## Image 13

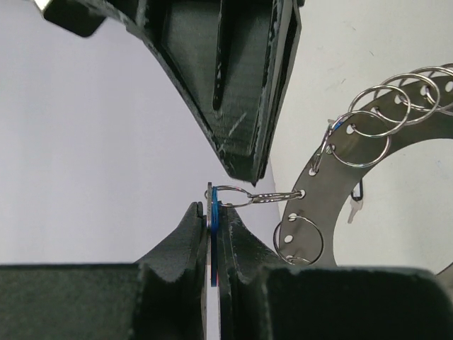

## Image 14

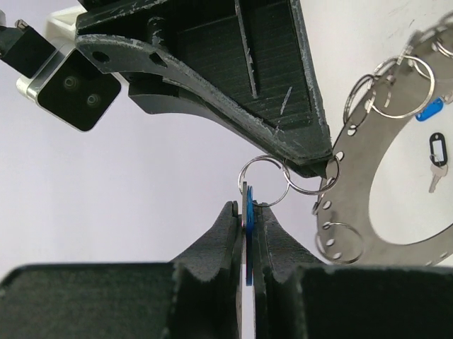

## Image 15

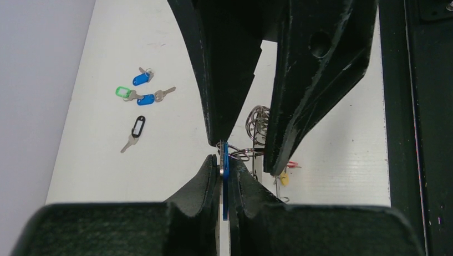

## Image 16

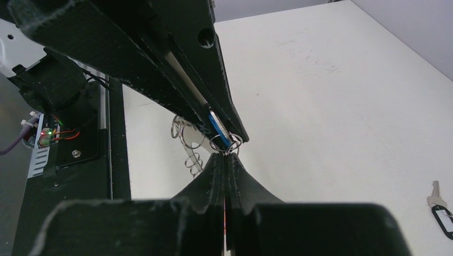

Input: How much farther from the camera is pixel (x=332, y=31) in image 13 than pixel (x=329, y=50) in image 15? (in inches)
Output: 19.7 in
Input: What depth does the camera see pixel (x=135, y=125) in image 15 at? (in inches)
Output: approx. 20.0 in
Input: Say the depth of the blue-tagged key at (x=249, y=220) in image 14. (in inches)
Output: approx. 4.4 in
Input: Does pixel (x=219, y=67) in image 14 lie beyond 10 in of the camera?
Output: no
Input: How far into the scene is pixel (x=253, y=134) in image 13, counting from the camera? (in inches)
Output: approx. 5.1 in
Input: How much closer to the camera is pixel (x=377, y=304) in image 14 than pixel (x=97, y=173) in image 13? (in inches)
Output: 23.1 in
